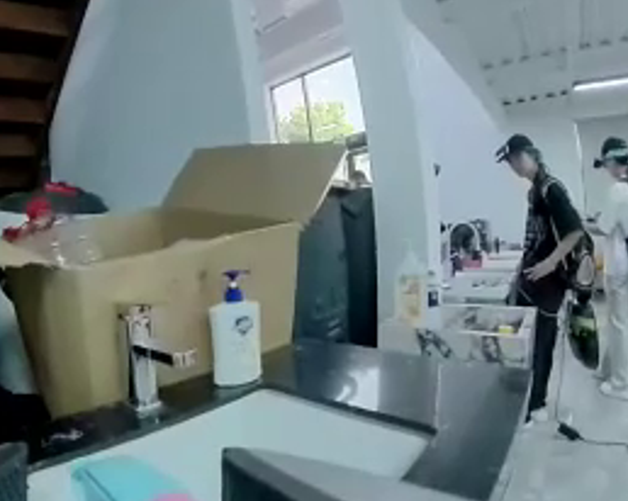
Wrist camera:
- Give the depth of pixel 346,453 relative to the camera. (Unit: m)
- about 0.469 meters
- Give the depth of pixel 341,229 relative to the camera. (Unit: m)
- about 1.738 meters
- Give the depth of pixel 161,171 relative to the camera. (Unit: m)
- about 1.310 meters
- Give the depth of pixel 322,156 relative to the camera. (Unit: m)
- about 0.931 meters
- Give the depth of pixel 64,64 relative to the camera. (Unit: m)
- about 1.420 meters
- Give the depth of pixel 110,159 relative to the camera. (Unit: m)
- about 1.471 meters
